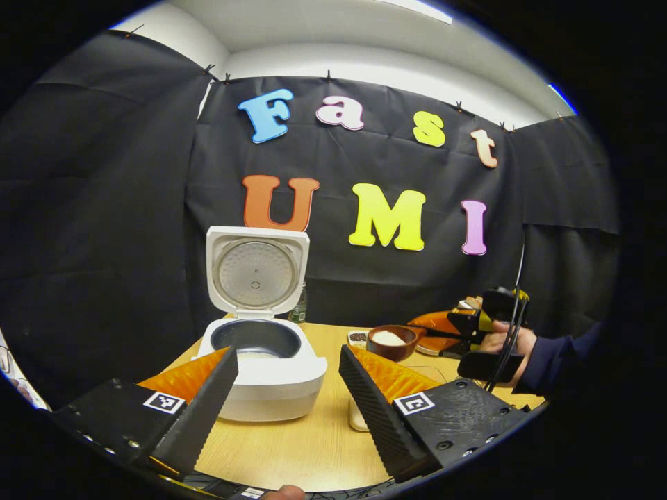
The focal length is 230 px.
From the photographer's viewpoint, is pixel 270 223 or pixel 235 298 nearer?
pixel 235 298

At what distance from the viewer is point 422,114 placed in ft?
2.71

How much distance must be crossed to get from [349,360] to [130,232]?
2.773 ft

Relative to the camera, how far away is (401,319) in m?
0.94

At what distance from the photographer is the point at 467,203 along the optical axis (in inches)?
34.93

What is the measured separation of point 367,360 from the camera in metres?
0.12

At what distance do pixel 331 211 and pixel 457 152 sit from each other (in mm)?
718

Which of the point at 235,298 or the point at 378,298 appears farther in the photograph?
the point at 378,298

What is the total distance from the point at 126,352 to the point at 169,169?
87.7cm

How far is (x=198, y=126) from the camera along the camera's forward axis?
71.2 centimetres

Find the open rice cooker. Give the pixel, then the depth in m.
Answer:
(261, 354), 0.475 m

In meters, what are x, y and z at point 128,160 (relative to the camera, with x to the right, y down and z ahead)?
(-0.695, -0.376, 0.460)

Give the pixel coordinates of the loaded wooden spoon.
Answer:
(392, 339)

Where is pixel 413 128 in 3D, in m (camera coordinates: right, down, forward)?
(0.396, -0.630, 0.837)

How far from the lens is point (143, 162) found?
526 millimetres

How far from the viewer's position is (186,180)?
0.74m

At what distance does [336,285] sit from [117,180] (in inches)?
37.67

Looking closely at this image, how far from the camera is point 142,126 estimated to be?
0.46 m

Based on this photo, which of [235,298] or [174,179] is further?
[174,179]
